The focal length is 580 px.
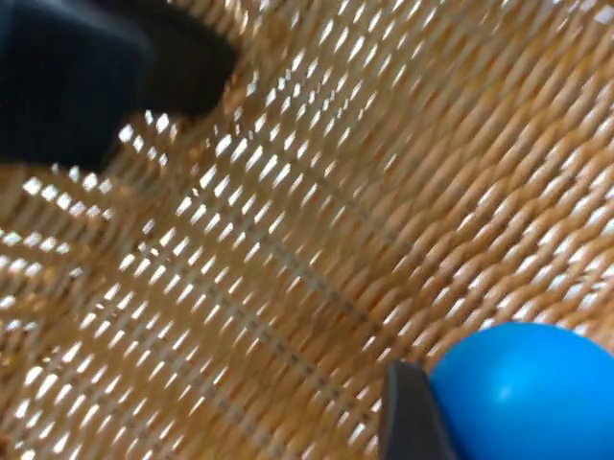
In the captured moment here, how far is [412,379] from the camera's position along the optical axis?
0.351 feet

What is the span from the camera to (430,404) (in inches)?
3.84

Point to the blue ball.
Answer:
(529, 393)

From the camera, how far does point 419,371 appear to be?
11.2 centimetres

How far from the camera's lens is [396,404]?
9.6 cm

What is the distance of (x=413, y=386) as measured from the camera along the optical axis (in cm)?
10.4
